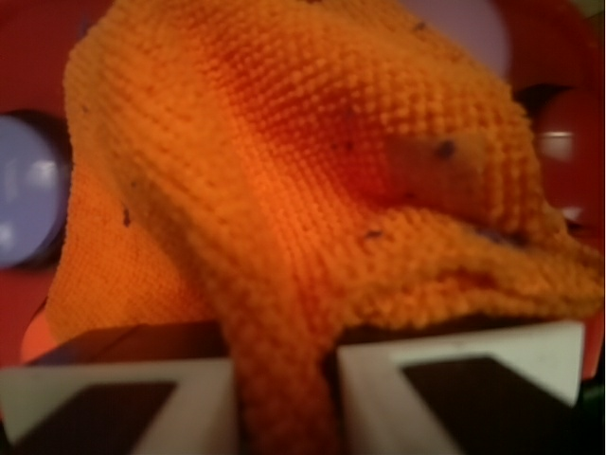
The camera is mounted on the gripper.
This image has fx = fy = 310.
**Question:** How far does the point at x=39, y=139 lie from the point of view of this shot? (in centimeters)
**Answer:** 13.0 cm.

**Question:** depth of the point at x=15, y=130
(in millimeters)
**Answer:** 126 mm.

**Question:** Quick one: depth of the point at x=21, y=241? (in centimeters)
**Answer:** 13.5 cm.

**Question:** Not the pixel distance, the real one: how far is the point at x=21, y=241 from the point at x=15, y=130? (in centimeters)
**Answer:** 5.0 cm.

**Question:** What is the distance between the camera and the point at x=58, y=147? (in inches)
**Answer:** 5.3 in.

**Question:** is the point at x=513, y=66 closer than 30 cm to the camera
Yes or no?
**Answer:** Yes.

